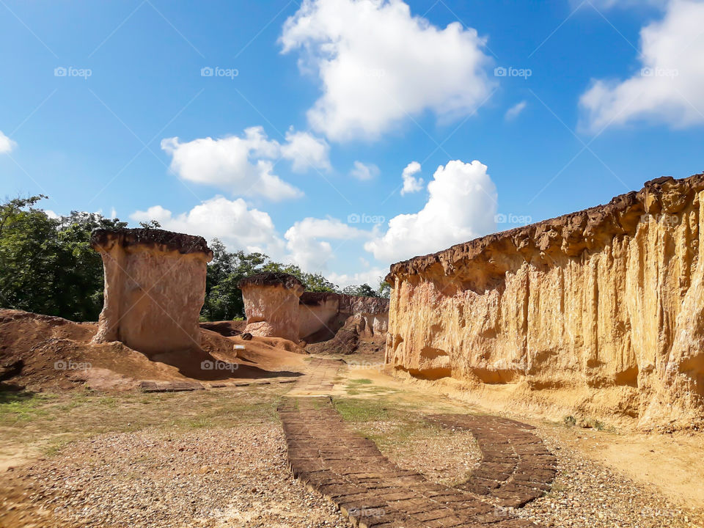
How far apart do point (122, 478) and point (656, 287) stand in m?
7.27

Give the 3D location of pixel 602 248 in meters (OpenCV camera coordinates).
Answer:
(4.26, -0.27, 7.31)

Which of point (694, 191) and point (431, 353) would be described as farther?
point (431, 353)

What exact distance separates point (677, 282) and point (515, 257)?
11.3ft

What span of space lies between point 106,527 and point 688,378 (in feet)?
22.6

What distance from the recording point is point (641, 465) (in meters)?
5.05

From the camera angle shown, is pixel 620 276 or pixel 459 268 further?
pixel 459 268

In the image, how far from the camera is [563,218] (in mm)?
7914

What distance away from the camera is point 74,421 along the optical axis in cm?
716

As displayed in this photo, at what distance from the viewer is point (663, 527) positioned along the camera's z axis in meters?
3.53

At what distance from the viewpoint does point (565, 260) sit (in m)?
8.03

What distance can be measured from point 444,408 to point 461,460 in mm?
3908

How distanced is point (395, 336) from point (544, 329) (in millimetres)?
7068

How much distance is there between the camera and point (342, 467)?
15.7ft

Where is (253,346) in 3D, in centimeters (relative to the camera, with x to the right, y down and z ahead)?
(-457, 382, 1991)

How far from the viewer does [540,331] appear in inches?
326

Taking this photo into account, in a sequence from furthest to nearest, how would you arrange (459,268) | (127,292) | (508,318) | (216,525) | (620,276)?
(127,292) > (459,268) > (508,318) > (620,276) > (216,525)

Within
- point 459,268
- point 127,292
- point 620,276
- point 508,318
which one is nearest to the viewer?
point 620,276

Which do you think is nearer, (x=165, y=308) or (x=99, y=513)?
(x=99, y=513)

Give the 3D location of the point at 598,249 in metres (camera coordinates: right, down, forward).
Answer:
(4.23, -0.25, 7.39)

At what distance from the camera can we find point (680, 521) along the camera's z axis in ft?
12.0

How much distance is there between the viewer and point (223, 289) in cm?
3466

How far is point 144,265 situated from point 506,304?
36.4 ft
